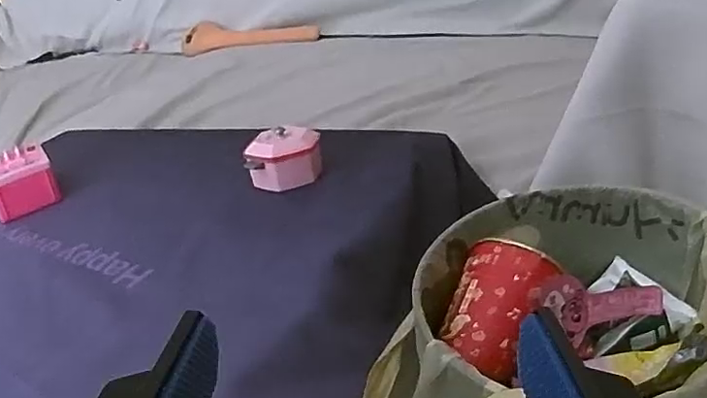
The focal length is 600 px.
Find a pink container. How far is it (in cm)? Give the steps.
Position in the image: (281, 160)
Opposite edges: (244, 161), (320, 156)
Apparent span = sqrt((320 - 244)^2 + (161 - 156)^2) = 76 px
Actual span ≈ 6.5 cm
Depth = focal length * actual span / apparent span = 600 * 6.5 / 76 = 51.3 cm
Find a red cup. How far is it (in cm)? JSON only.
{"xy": [502, 274], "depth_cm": 36.1}
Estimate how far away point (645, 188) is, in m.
0.396
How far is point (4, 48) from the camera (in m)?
1.930
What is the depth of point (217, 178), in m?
0.559
